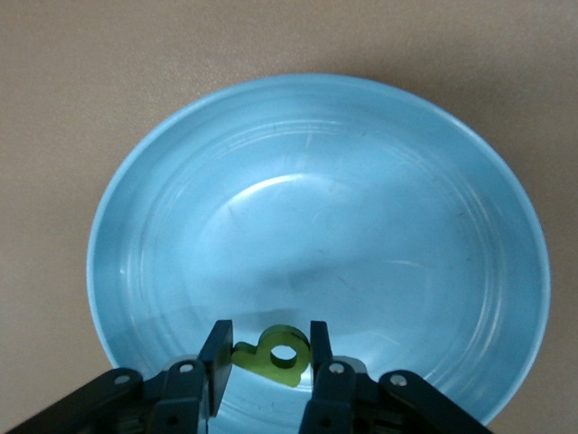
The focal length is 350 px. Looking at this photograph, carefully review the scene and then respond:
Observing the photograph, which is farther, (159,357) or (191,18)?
(159,357)

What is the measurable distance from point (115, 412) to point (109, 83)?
0.435 feet

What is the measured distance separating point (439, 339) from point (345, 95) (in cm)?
12.7

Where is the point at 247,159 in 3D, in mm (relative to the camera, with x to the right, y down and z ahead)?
(-19, -27, 155)

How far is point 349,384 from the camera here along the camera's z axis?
109mm

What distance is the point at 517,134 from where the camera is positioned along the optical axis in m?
0.146

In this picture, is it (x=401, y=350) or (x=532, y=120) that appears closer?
(x=532, y=120)

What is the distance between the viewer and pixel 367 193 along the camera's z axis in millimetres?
156

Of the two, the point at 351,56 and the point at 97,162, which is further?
the point at 97,162

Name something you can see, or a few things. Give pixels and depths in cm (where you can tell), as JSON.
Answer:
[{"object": "blue plate", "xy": [162, 163], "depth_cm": 14.9}, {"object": "green letter", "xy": [275, 352]}]

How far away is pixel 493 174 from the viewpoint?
0.129 metres

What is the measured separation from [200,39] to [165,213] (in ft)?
0.256

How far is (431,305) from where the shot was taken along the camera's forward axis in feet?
0.556

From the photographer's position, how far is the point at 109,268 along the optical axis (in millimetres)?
161

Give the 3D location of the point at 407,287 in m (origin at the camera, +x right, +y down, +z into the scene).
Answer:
(0.056, 0.032, 0.168)

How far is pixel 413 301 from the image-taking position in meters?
0.170

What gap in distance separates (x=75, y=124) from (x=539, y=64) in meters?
0.202

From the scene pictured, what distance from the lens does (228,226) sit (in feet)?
0.545
